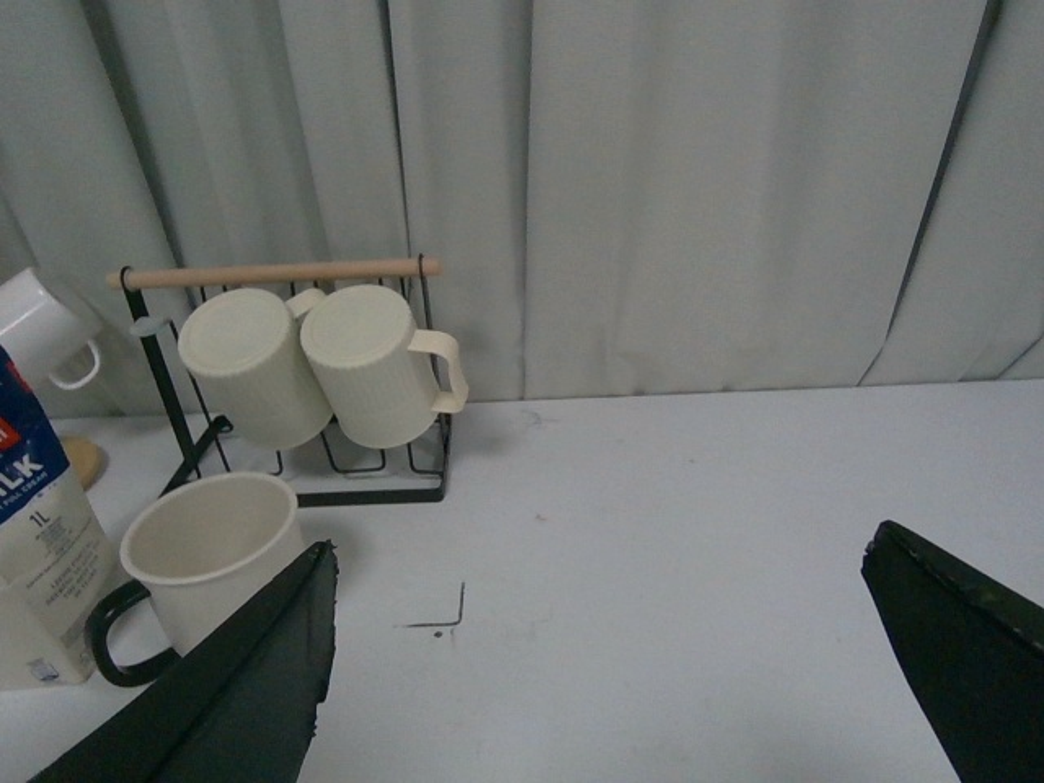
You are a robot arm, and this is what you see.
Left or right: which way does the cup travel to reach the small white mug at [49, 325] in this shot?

left

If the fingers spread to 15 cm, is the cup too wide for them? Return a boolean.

false

